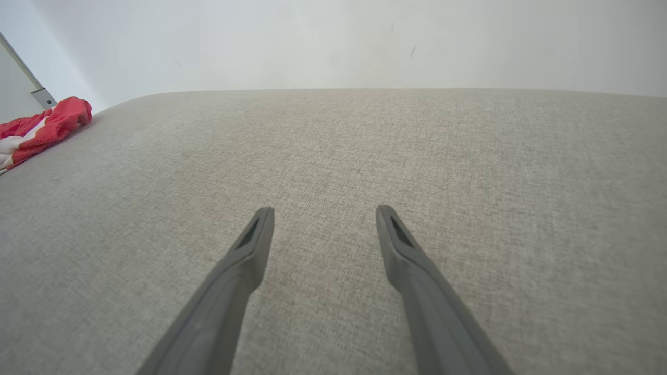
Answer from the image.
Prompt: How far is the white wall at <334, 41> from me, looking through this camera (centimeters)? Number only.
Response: 44.4

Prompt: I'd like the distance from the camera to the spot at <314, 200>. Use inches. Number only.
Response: 5.4

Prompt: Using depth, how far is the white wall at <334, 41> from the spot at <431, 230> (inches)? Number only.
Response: 17.0

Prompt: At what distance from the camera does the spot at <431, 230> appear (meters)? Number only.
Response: 0.111

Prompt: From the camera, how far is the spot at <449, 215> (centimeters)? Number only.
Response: 11.6

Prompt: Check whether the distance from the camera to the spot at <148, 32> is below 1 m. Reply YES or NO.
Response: YES

